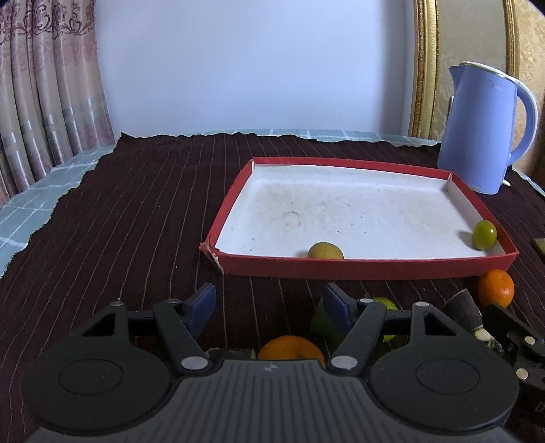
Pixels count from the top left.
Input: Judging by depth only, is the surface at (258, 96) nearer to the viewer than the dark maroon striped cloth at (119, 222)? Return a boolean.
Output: false
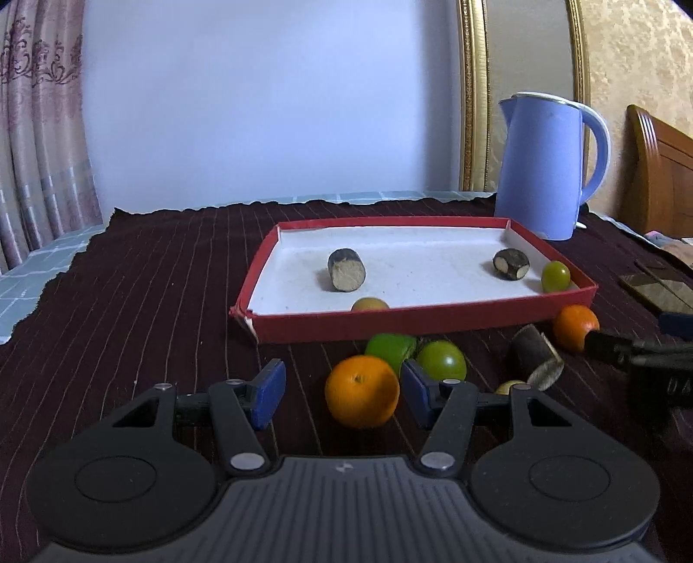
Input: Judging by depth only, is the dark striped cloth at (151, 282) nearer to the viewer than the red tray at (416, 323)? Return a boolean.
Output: false
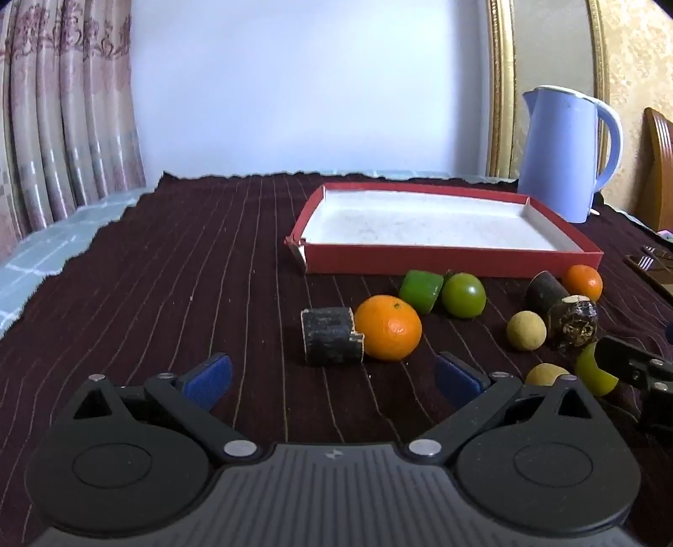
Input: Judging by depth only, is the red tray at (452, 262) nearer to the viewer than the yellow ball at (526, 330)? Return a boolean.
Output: false
